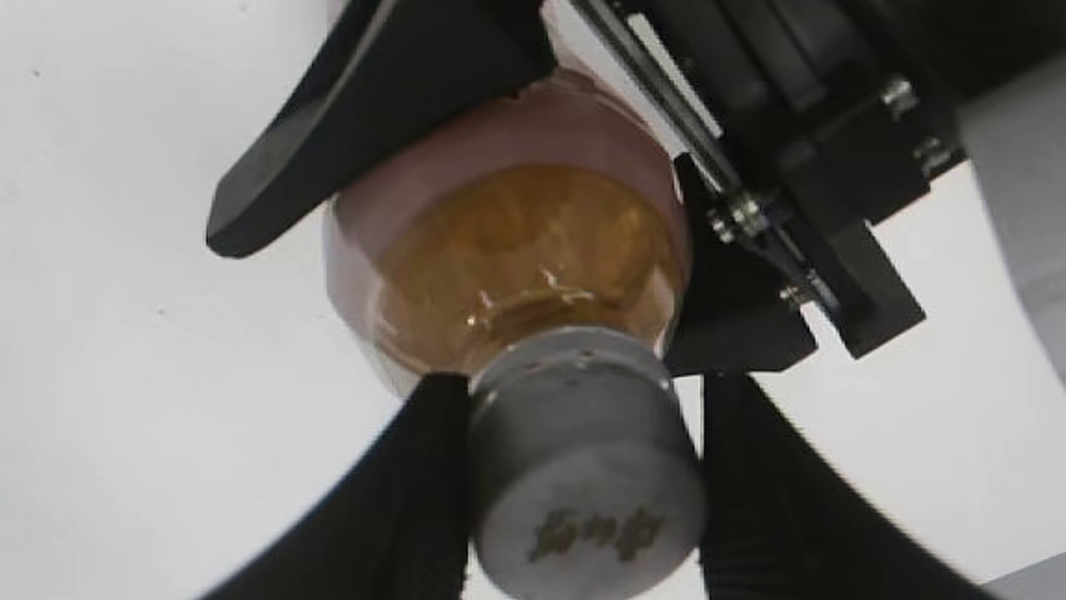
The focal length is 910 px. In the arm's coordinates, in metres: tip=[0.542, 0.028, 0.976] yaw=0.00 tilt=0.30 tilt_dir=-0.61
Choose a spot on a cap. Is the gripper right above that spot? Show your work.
Cap: at (587, 483)
Going straight down, the gripper lands at: (589, 447)
Error right in the picture ≈ -0.004 m
Error up in the picture ≈ 0.010 m (measured in the arm's xy plane; from this camera angle, the point appears below the landing spot)
Picture right, in the arm's axes = (cos(yaw), sin(yaw)) = (cos(0.00), sin(0.00)) = (1.000, 0.000)
Picture up, in the arm's axes = (-sin(yaw), cos(yaw)) = (0.000, 1.000)
Move = error right × picture right + error up × picture up = -0.004 × (1.000, 0.000) + 0.010 × (0.000, 1.000) = (-0.004, 0.010) m
New position = tip + move = (0.542, 0.028) + (-0.004, 0.010) = (0.538, 0.038) m
Distance to move = √((-0.004)² + 0.010²) = 0.011 m
Lined up (within 0.02 m)? 0.011 < 0.02, so yes
